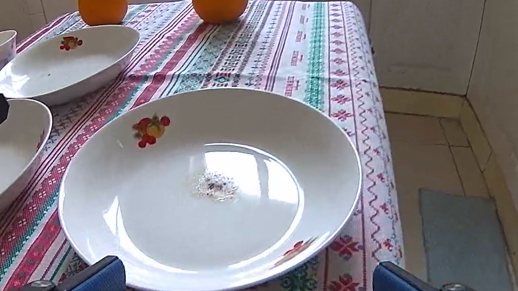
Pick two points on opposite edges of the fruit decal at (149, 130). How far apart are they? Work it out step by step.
Real size: about 2.9 cm
Edges: (134, 136), (170, 123)
Apparent size = sqrt((170 - 134)^2 + (136 - 123)^2) = 38 px
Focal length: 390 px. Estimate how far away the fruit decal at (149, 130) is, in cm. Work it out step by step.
Depth = focal length * real size / apparent size = 390 * 2.9 / 38 = 29.8 cm
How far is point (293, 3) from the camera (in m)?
0.585
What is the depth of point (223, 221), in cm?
23.0
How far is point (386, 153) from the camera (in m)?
0.286
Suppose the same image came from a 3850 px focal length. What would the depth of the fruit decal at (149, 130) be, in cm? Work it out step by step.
Depth = focal length * real size / apparent size = 3850 * 2.9 / 38 = 293.8 cm
